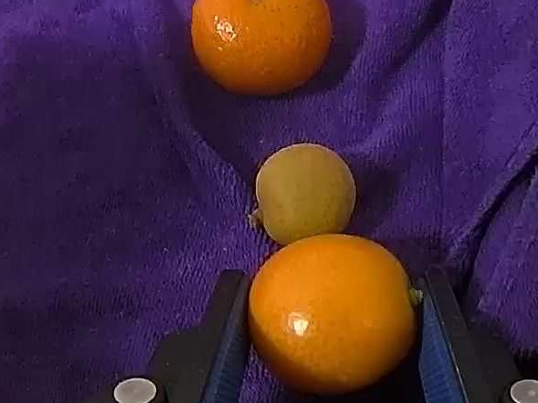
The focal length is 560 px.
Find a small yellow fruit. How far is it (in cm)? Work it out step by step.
Location: (304, 185)
Edge pixels: (258, 202), (353, 180)
Apparent span = √((353 − 258)² + (202 − 180)²) = 98 px
True span ≈ 2.3 cm
Depth = focal length × true span ÷ apparent span = 560 × 2.3 ÷ 98 = 13.1 cm
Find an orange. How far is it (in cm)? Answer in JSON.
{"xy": [334, 320], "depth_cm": 10.0}
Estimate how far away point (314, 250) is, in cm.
11.1
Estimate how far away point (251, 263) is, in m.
0.134
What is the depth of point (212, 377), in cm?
8.2
